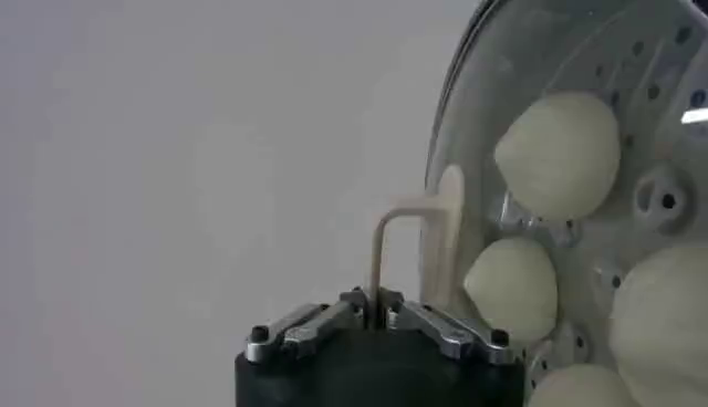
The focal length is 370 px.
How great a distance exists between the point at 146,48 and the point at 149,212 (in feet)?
0.704

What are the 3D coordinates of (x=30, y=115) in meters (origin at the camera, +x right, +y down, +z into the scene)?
(-0.420, -0.116, 0.474)

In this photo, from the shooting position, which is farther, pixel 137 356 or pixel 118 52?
pixel 137 356

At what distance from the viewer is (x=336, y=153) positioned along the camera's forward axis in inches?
19.37

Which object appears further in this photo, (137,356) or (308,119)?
(137,356)

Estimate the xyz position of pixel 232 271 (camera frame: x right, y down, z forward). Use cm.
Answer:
(-16.5, 9.4, 50.8)

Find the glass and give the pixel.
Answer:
[620, 51]

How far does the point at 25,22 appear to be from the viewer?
458 millimetres

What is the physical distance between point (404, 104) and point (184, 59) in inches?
11.50

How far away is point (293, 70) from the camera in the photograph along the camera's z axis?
1.558 feet

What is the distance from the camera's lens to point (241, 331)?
1.712 ft

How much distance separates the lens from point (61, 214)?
492 millimetres

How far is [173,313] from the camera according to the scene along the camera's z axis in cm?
51.5

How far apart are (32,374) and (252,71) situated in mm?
533

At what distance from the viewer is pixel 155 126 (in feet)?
1.570

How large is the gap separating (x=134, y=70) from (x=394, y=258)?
42.6 centimetres

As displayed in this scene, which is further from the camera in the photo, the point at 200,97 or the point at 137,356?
the point at 137,356

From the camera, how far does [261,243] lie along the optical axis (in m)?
0.504
